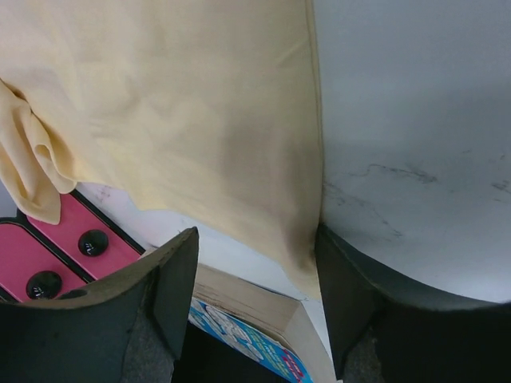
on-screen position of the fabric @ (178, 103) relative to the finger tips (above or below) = above
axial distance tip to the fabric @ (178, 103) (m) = 0.044
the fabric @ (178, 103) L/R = left
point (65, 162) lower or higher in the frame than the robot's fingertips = higher
